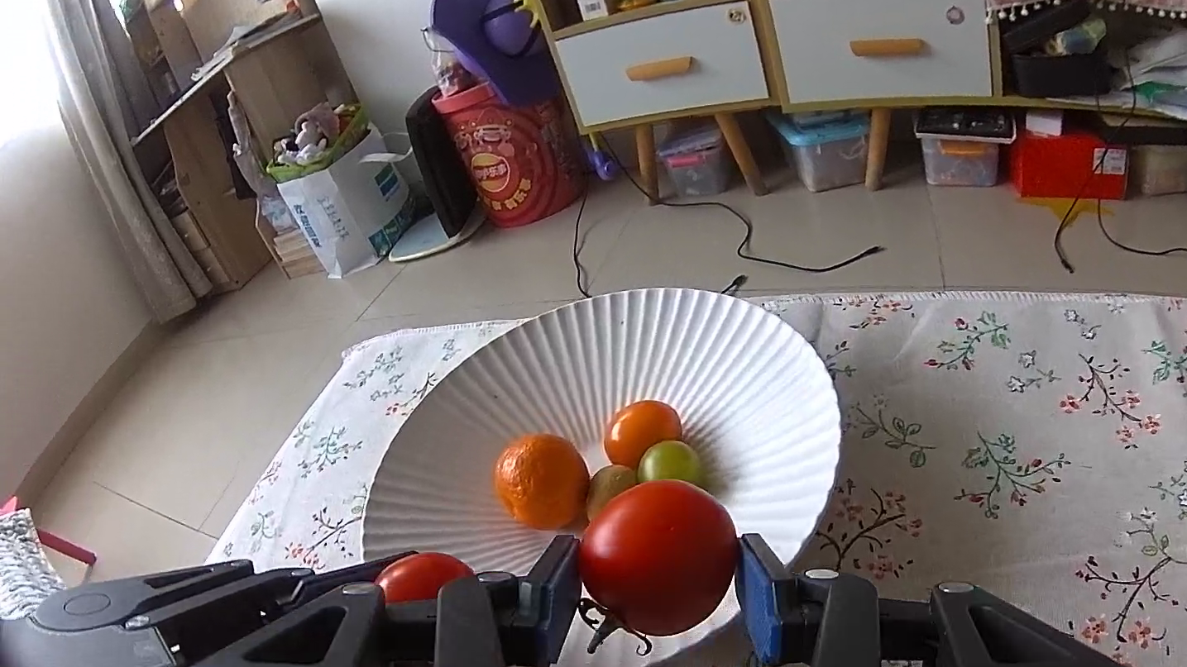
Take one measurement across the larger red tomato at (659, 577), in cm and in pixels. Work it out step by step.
Actual span ≈ 3.5 cm
Endpoints: (641, 483), (671, 635)
Span in pixels = √((671 − 641)² + (635 − 483)²) = 155 px
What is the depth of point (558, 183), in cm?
127.3
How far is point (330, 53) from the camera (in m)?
1.332
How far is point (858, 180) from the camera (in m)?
1.058
